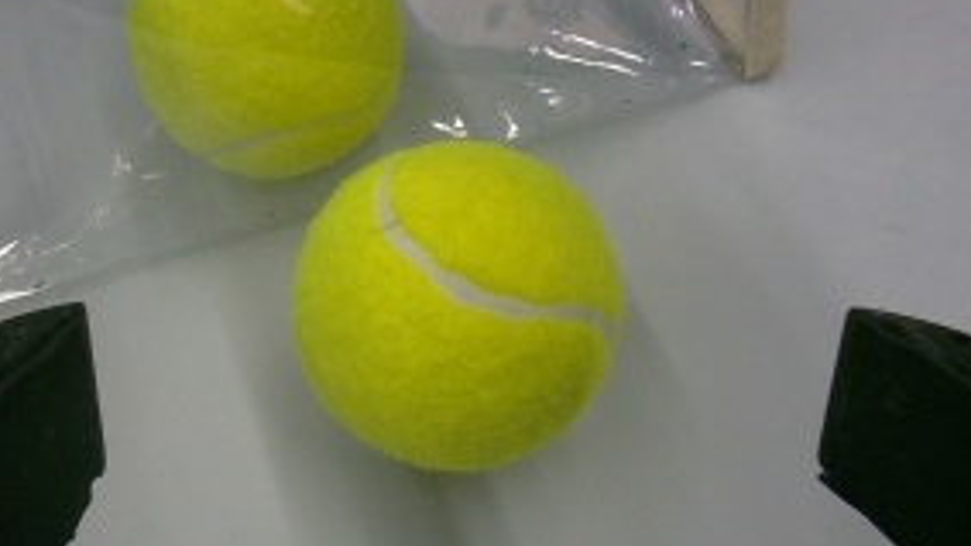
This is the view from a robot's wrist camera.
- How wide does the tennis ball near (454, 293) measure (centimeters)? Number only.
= 6.0
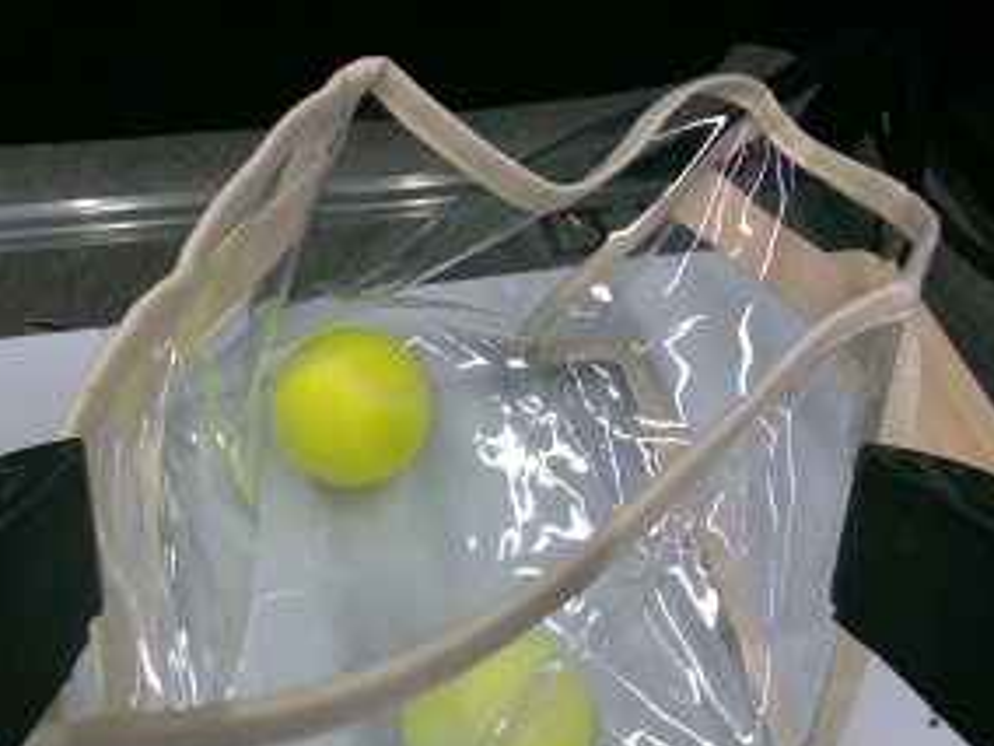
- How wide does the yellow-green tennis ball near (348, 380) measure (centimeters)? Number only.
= 6.5
